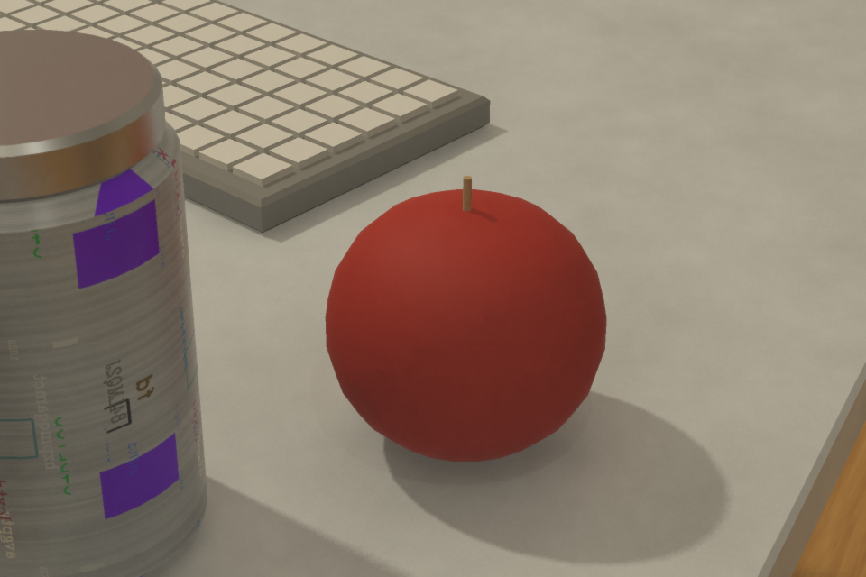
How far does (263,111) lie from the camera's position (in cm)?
71.8

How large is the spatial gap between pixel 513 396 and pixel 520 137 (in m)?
0.256

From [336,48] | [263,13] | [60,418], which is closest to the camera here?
[60,418]

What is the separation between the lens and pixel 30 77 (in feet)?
1.470

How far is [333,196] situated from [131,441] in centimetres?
23.9

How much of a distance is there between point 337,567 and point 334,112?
10.54 inches

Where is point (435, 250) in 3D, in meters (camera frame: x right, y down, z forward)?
(0.001, -0.011, 0.501)

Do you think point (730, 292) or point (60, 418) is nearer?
point (60, 418)

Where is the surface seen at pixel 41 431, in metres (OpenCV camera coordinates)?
(-0.098, 0.036, 0.447)

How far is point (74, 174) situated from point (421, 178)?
29.4 centimetres

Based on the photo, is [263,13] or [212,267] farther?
[263,13]

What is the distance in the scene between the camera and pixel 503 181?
2.303 feet

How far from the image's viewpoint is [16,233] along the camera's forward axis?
41.9 centimetres

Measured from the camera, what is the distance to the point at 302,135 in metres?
0.703

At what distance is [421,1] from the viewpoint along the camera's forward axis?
87.2cm

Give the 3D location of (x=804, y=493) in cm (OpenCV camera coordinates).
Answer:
(11.0, 6.1, 52.7)

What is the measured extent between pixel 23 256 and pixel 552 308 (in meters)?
0.152

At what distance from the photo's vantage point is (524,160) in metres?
0.719

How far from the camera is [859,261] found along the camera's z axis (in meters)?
0.646

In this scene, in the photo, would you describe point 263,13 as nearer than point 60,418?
No

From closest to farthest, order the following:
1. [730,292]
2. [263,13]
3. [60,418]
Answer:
1. [60,418]
2. [730,292]
3. [263,13]

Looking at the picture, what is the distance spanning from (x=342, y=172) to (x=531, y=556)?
229 millimetres

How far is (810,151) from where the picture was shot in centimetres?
72.5
